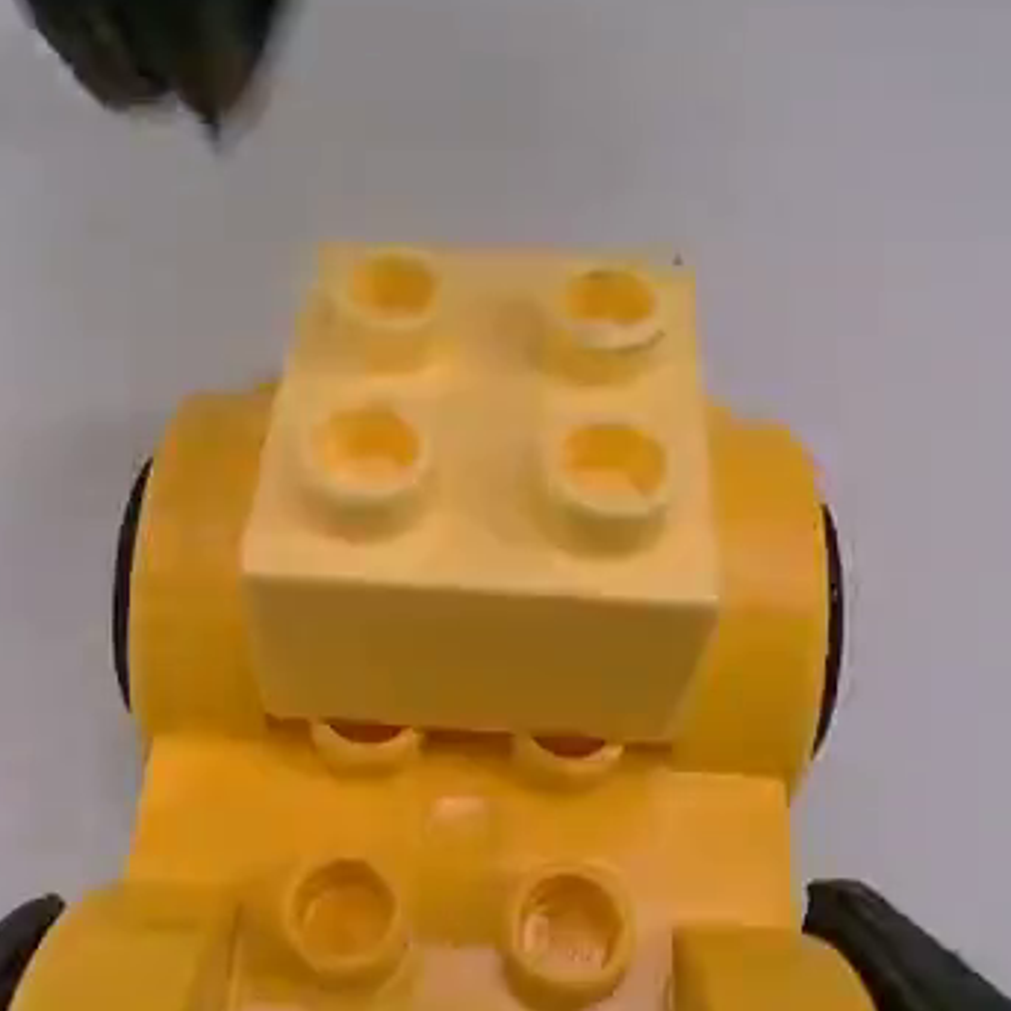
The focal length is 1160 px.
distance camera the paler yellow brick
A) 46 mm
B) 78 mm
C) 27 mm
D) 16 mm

B) 78 mm

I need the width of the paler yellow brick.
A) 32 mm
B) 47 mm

A) 32 mm

